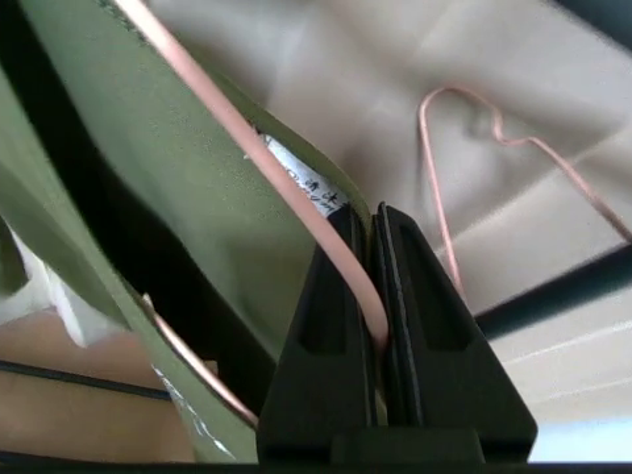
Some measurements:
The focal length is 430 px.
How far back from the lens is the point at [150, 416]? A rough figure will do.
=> 944 millimetres
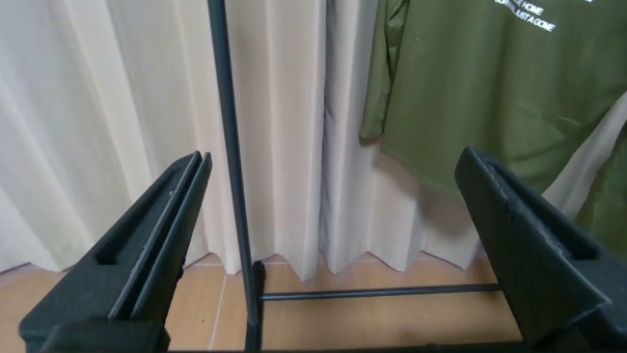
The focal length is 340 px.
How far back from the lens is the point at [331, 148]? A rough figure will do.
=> 739 millimetres
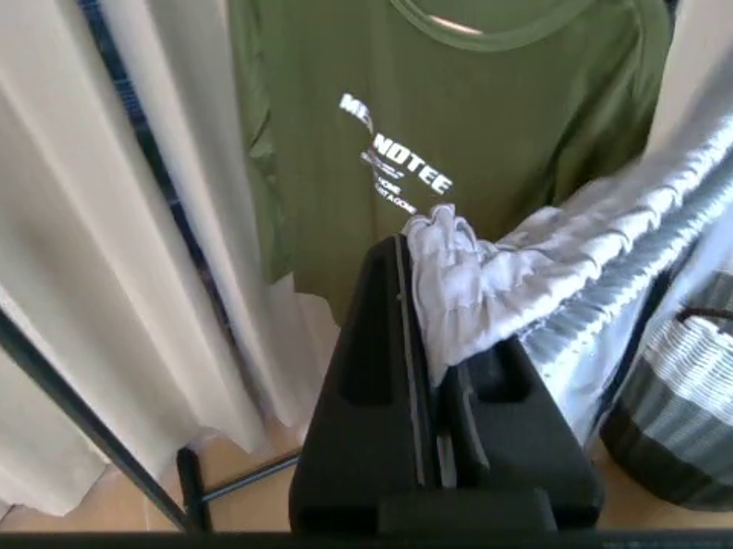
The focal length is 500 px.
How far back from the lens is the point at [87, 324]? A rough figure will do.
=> 722 millimetres
